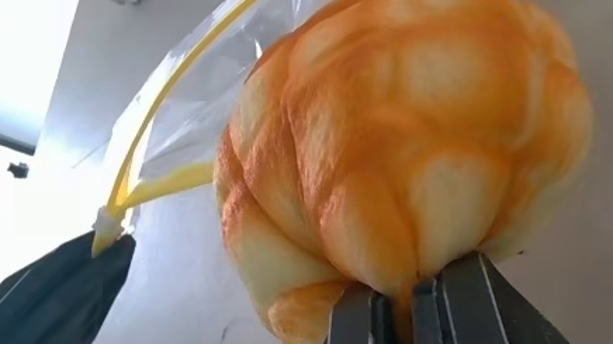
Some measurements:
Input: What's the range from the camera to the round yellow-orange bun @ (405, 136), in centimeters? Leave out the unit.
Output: 7.6
